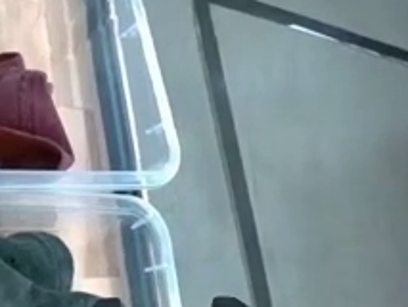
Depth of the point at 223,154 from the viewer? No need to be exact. It's 7 feet away.
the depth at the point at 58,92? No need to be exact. Its depth is about 2 feet.
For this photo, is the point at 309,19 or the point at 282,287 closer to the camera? That would be the point at 282,287.
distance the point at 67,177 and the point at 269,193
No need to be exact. 6 feet or so.
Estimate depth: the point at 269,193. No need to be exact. 7 feet.
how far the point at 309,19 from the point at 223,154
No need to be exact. Approximately 3 feet.
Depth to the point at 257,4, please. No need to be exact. Roughly 8 feet from the viewpoint.
